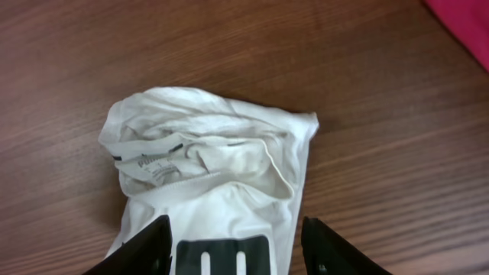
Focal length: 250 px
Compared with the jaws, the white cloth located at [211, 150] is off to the left.
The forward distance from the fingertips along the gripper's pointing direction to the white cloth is 11.9 cm.
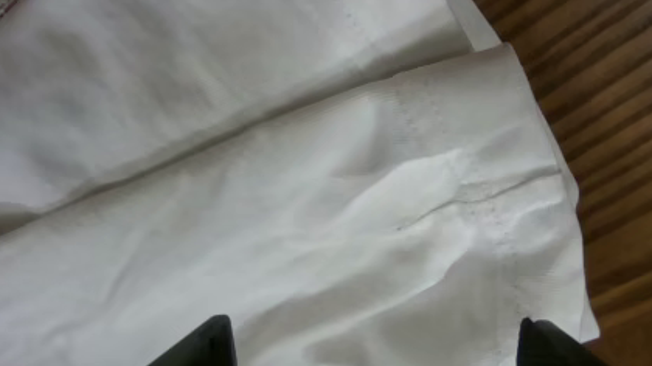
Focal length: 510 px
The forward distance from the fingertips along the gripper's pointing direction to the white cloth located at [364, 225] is 5.7 cm.
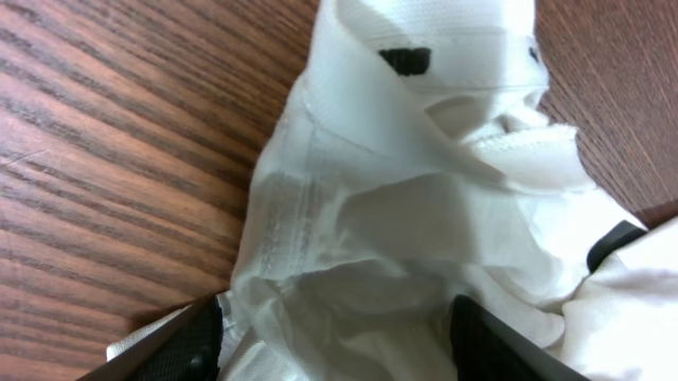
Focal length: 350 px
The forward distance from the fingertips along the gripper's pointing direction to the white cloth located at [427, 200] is 0.9 cm.
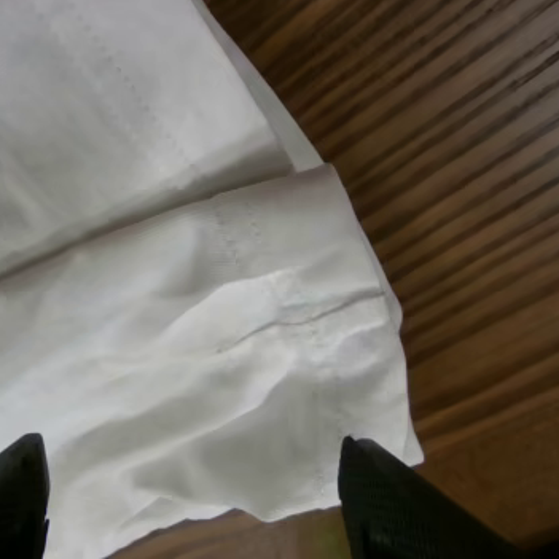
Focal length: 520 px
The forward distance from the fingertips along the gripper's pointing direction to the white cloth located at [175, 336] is 5.7 cm.
